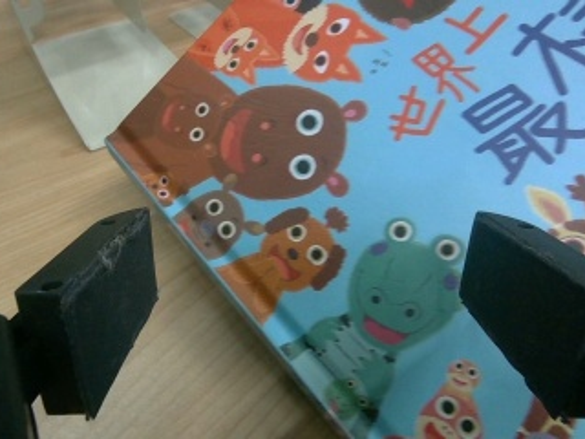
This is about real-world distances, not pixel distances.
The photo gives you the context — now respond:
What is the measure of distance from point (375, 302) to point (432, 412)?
36 millimetres

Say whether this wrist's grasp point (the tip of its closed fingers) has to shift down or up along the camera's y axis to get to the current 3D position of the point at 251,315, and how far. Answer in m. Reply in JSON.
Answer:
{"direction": "down", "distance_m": 0.026}

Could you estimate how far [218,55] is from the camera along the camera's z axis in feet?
0.567

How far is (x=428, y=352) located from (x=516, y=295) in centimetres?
5.6

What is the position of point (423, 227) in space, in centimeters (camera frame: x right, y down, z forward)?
(4.0, 0.3, 12.6)

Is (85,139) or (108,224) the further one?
(85,139)

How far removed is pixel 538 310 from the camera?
7.0cm

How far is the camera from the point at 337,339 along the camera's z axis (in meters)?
0.132

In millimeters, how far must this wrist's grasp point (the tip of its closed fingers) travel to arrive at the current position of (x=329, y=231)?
28

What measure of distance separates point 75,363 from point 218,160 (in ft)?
0.351

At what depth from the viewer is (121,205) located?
19.0 centimetres

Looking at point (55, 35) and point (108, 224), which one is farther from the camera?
point (55, 35)

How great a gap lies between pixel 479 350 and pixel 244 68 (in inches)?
5.31

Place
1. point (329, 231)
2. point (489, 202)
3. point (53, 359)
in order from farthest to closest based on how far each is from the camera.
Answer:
1. point (329, 231)
2. point (489, 202)
3. point (53, 359)

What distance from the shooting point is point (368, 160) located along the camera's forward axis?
0.469 feet

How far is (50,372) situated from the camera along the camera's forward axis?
0.214 feet

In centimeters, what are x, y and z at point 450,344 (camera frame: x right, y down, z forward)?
(4.6, 3.6, 11.8)

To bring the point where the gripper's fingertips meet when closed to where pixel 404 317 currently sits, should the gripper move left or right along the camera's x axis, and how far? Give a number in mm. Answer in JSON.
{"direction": "right", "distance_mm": 32}

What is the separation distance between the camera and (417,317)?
12.7 centimetres

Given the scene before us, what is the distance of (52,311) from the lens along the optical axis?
62 millimetres

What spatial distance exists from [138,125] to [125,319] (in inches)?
4.69

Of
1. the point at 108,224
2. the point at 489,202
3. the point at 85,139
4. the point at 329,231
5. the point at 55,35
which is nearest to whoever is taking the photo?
the point at 108,224

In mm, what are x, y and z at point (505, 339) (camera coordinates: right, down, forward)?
(41, 23, 78)

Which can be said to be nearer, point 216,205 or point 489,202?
point 489,202

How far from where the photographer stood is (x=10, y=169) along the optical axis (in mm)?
199

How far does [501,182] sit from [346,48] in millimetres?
77

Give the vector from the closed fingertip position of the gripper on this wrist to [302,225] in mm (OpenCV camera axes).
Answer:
(0, -5, 30)
